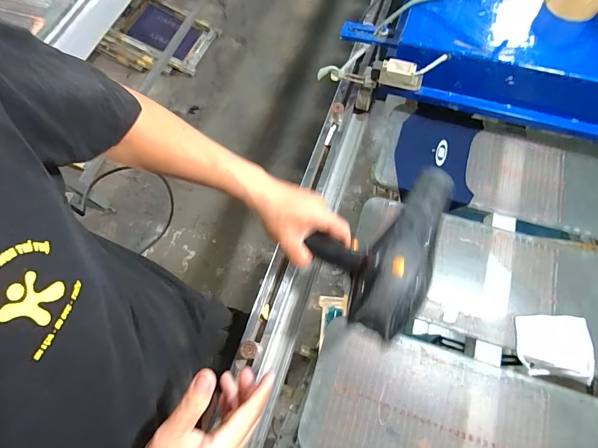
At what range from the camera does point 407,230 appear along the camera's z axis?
0.392m

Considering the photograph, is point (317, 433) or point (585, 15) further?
point (585, 15)

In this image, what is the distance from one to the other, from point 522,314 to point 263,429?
0.444m

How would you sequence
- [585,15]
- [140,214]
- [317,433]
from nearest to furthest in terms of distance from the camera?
[317,433] < [585,15] < [140,214]

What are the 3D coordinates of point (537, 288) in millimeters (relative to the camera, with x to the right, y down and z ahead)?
(392, 107, 522)

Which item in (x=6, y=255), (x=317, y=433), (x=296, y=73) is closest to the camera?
(x=6, y=255)

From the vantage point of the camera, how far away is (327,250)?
0.415 metres

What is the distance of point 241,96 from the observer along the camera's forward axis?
67.11 inches

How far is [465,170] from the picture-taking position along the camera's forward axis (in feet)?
1.995

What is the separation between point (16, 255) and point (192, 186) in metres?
1.487

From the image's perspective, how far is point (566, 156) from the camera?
0.615 meters

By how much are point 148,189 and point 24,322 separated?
5.475ft

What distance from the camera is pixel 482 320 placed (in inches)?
19.72

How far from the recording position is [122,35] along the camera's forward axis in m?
1.784

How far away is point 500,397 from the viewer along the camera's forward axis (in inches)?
18.37

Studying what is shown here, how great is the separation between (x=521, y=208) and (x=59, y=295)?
68.0 cm

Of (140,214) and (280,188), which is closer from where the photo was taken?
(280,188)

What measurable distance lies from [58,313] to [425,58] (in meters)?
0.620

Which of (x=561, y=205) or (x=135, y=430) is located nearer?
(x=135, y=430)

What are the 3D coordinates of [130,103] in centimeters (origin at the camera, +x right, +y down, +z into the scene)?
(-18.2, -12.9, 34.1)

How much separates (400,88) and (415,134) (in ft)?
0.369

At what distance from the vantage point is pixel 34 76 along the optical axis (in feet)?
0.707

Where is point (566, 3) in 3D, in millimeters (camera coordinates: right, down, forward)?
(449, -369, 532)
